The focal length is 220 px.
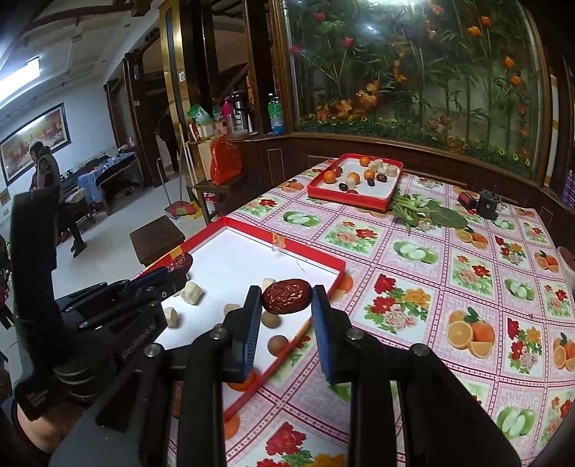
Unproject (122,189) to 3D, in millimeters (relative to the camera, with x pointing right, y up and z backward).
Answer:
(-2534, 742, -2722)

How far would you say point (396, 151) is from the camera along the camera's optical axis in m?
0.957

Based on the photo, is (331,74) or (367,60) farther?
(331,74)

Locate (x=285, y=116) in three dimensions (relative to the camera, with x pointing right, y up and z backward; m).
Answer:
(0.004, 0.728, -1.196)

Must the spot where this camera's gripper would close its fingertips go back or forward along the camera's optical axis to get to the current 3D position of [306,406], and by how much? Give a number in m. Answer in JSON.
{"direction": "forward", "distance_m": 0.022}

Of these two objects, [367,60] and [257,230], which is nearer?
[257,230]

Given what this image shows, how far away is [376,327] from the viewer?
0.210 meters

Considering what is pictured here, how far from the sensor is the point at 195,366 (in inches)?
2.31

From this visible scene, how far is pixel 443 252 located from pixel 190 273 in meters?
0.388

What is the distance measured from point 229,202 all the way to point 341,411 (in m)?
1.131

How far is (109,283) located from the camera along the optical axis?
126.3 centimetres

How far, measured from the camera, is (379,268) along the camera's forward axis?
0.280m

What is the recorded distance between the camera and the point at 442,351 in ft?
0.543

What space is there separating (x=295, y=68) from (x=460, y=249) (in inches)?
51.15

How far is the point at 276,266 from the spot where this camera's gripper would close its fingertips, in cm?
17.3

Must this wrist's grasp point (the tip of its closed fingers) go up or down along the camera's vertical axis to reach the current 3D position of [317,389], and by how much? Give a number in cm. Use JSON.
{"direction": "down", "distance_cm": 10.1}

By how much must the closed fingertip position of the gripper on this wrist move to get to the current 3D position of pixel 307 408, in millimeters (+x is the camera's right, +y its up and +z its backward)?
(19, -113, -20)

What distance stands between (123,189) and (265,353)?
3684mm

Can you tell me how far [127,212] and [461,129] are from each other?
10.667 ft

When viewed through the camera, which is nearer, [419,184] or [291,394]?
[291,394]

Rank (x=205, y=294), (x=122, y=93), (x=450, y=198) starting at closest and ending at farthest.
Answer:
(x=205, y=294) → (x=450, y=198) → (x=122, y=93)

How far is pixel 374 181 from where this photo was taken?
0.472 meters

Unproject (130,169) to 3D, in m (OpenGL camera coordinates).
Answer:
(-2.343, 1.029, -2.660)

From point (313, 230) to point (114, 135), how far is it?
4444mm

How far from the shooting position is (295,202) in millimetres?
457

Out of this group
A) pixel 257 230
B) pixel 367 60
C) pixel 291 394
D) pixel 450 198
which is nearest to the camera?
pixel 291 394

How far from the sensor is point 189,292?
0.791ft
